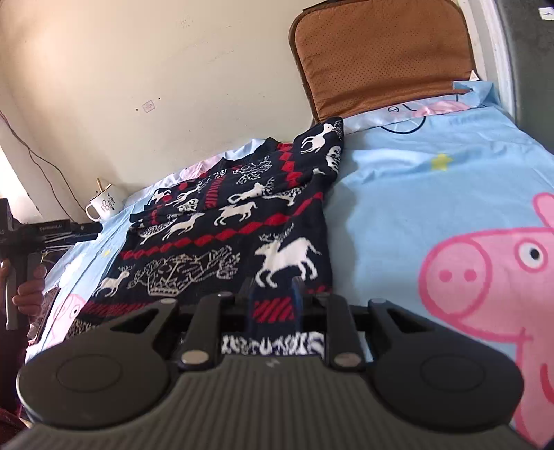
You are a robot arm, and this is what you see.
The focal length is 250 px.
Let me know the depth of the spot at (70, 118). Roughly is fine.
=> About 602 millimetres.
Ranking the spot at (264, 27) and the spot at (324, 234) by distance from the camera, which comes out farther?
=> The spot at (264, 27).
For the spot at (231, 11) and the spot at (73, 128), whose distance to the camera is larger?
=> The spot at (73, 128).
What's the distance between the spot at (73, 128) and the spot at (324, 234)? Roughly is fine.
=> About 860 millimetres.
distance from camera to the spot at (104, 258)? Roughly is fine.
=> About 482 millimetres.
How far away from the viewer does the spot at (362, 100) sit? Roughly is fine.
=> About 472 millimetres.
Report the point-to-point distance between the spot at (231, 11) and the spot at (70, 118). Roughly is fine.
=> About 607 millimetres.
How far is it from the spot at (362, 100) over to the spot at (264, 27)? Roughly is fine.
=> About 255 millimetres.
